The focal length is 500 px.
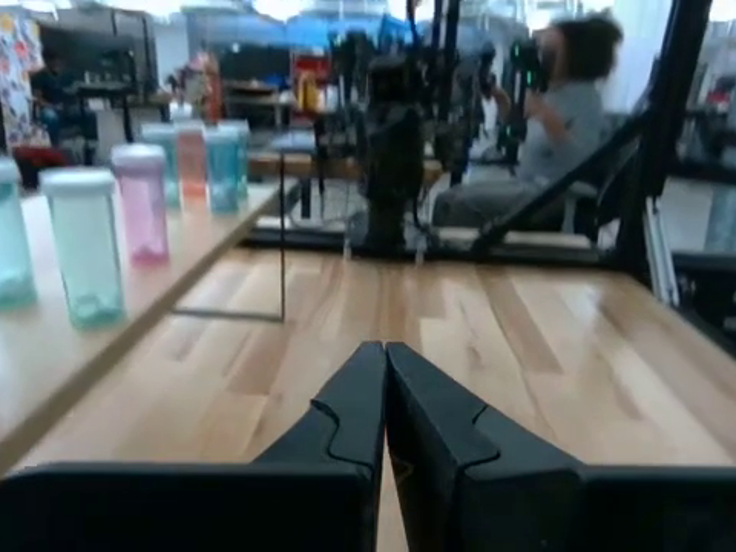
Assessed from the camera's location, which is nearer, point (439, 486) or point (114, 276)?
point (439, 486)

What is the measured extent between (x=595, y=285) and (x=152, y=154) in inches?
24.35

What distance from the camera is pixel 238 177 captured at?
39.8cm

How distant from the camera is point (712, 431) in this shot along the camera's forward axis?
403 mm

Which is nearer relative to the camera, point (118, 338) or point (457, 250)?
point (118, 338)

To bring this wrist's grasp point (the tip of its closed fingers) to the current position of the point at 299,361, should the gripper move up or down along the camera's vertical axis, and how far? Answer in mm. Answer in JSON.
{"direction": "down", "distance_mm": 61}

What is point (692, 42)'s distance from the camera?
63.6 cm

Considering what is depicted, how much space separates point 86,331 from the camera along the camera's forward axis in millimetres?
204

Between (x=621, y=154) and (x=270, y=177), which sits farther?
(x=270, y=177)

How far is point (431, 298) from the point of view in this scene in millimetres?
628

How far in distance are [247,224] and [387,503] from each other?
0.222m

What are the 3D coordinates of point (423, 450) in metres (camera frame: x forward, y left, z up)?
(0.073, -0.008, -0.026)

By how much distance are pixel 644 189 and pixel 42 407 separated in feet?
2.479

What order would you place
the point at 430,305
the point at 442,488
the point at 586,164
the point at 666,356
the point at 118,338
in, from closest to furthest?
1. the point at 442,488
2. the point at 118,338
3. the point at 666,356
4. the point at 430,305
5. the point at 586,164

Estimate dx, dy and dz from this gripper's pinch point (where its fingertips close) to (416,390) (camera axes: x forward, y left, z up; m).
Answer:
(-0.029, -0.002, 0.001)

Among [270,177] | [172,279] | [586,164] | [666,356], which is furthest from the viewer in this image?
[270,177]

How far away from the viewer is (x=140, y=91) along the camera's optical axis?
15.589 feet

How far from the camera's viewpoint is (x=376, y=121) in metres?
0.633

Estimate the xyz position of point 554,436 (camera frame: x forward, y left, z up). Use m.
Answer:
(0.386, -0.143, -0.123)

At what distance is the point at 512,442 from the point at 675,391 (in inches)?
18.75

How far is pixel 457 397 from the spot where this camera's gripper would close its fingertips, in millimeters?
33

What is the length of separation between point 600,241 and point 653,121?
20.6cm

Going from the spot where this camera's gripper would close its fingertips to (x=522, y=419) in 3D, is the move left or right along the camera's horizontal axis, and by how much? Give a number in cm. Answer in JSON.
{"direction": "right", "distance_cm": 11.9}

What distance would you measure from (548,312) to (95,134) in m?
5.157

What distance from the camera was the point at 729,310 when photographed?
754 millimetres

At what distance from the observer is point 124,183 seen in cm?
26.6

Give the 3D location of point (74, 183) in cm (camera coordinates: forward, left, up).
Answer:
(18.7, 11.4, 3.6)
